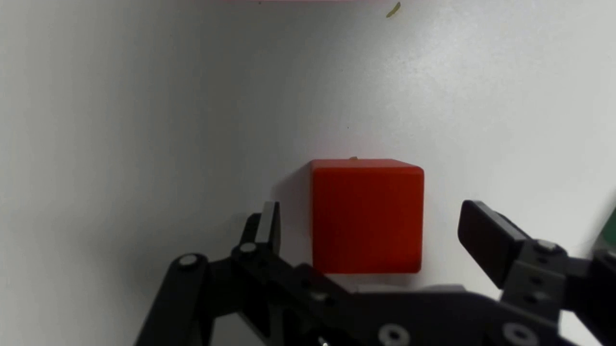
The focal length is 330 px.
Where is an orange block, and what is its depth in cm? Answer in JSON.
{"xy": [368, 216], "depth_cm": 14.7}
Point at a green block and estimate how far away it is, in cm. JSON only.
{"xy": [611, 233], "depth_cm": 19.8}
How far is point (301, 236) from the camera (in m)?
0.20
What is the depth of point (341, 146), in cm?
19.6
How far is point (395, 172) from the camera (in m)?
0.14
